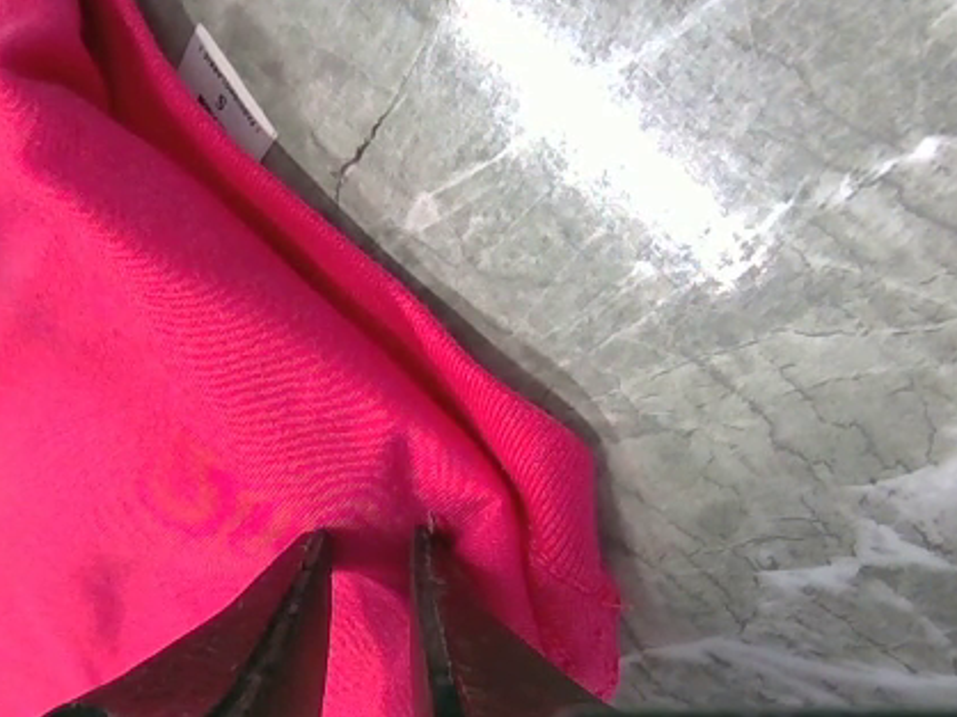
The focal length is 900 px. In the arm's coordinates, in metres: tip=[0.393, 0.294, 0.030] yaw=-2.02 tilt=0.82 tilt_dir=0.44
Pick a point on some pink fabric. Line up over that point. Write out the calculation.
Pink fabric: at (99, 367)
Where the gripper would land: (368, 553)
Offset right in the image: about -0.061 m
Offset up in the image: about 0.021 m
Image right, in the arm's axes = (cos(yaw), sin(yaw)) = (cos(-2.02), sin(-2.02)) = (-0.434, -0.901)
Image up, in the arm's axes = (-sin(yaw), cos(yaw)) = (0.901, -0.434)
Move = offset right * image right + offset up * image up = -0.061 * (-0.434, -0.901) + 0.021 * (0.901, -0.434) = (0.045, 0.046) m
Target = tip + move = (0.393, 0.294) + (0.045, 0.046) = (0.438, 0.340) m
Distance to move = sqrt(0.045^2 + 0.046^2) = 0.064 m
Lined up before the move (within 0.02 m)? 0.064 >= 0.02, so no
